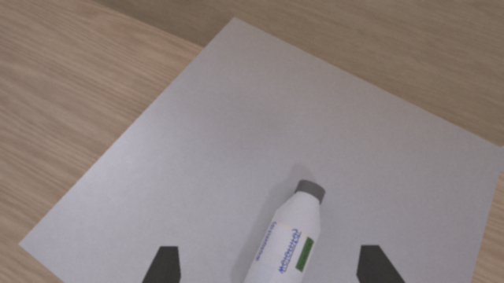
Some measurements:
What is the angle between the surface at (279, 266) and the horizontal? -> 3°.
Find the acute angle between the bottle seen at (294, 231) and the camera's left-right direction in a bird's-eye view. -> 64°.
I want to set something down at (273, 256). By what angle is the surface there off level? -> 24°.
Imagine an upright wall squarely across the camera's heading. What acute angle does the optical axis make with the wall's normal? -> 64°.
